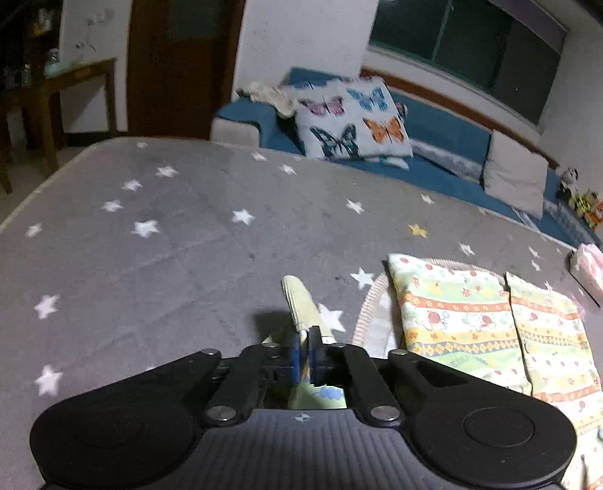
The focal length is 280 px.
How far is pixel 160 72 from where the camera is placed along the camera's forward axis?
1.468 metres

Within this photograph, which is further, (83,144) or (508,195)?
(83,144)

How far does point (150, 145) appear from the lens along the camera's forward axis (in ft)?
1.221

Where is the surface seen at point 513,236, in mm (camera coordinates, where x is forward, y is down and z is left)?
(396, -52, -372)

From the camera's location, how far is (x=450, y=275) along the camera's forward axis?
276 millimetres

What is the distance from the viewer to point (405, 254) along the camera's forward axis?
287mm

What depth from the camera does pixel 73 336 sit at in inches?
5.79

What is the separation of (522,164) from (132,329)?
2152mm

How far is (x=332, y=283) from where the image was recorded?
236 millimetres

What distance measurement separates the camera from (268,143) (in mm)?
1116

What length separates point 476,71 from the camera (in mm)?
1726

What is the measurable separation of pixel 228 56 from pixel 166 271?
5.826 feet

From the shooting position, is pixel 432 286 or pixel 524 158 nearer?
pixel 432 286

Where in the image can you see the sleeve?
(302, 304)

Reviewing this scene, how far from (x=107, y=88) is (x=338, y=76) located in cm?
169.2

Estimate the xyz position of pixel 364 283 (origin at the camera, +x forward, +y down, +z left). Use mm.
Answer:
(243, 16, -53)

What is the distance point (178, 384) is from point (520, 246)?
51.6 cm

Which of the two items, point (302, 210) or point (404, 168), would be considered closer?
point (302, 210)
